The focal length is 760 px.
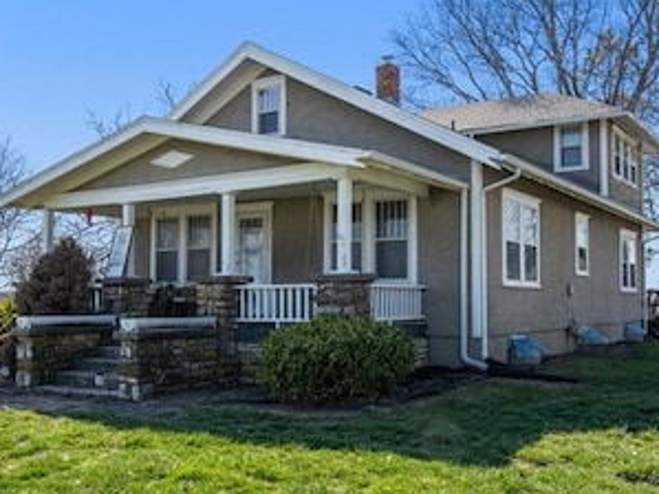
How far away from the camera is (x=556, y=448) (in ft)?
21.2

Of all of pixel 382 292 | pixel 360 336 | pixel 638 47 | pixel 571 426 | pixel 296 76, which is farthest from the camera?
pixel 638 47

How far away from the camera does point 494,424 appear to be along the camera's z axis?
753 centimetres

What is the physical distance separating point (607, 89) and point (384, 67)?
501 inches

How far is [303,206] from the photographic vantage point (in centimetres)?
1339

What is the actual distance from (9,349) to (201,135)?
4.17 metres

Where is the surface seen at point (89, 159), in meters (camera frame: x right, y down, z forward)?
(-3.94, -1.42, 12.79)

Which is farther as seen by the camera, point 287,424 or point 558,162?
point 558,162

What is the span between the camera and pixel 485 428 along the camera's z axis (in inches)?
287

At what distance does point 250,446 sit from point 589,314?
11.8m

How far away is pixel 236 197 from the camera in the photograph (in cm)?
1308

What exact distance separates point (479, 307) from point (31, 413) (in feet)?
21.1

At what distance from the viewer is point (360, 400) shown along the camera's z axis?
8.80 metres

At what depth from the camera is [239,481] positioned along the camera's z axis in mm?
5407

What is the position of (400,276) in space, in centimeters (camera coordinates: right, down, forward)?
(115, 49, 1226)

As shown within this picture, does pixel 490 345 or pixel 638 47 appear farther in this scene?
pixel 638 47

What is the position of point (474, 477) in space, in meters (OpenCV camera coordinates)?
(1.07, 1.69, 5.49)

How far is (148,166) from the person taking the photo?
41.7ft

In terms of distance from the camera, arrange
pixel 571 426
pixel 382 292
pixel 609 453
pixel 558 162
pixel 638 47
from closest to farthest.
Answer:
pixel 609 453, pixel 571 426, pixel 382 292, pixel 558 162, pixel 638 47

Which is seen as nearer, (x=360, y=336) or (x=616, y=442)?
(x=616, y=442)

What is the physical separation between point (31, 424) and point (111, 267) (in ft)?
17.5

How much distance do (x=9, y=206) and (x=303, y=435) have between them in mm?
9394

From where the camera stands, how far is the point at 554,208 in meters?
14.7
